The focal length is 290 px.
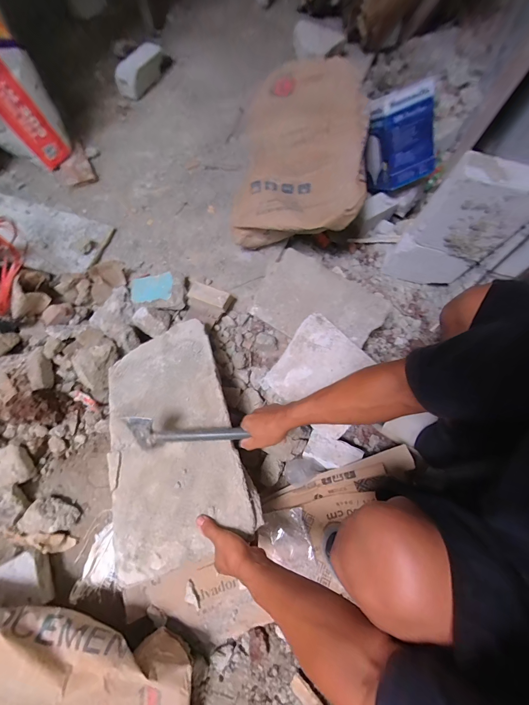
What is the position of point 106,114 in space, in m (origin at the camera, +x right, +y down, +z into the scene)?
(-0.609, -0.917, 1.118)

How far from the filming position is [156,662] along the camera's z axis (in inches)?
19.00

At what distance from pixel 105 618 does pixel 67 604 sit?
0.082 m

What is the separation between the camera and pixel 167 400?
0.644 meters

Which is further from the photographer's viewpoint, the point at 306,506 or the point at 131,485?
the point at 306,506

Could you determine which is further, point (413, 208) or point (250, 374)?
point (413, 208)

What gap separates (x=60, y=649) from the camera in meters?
0.484

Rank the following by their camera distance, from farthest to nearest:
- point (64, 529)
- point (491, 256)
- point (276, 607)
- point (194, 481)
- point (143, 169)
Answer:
1. point (143, 169)
2. point (491, 256)
3. point (64, 529)
4. point (194, 481)
5. point (276, 607)

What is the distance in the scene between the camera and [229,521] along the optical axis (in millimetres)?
513

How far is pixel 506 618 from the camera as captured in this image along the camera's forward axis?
25.5 cm

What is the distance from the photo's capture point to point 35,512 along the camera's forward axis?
1.995 feet

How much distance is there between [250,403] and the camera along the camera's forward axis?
0.740 metres

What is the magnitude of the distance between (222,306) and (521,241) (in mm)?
696

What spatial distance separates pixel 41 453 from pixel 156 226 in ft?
2.382

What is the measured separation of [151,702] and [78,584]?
9.76 inches

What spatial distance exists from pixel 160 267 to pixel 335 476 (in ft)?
2.515

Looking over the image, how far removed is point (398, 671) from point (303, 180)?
35.73 inches

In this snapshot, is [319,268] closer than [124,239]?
Yes

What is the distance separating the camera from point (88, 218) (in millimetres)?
934

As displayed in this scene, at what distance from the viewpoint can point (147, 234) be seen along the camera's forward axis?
94.2 cm

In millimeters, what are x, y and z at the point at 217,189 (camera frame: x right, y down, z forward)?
(-164, -572, 1017)

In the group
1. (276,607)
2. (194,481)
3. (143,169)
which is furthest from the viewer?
(143,169)

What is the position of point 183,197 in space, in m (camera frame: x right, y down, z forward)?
(-0.279, -0.530, 0.991)
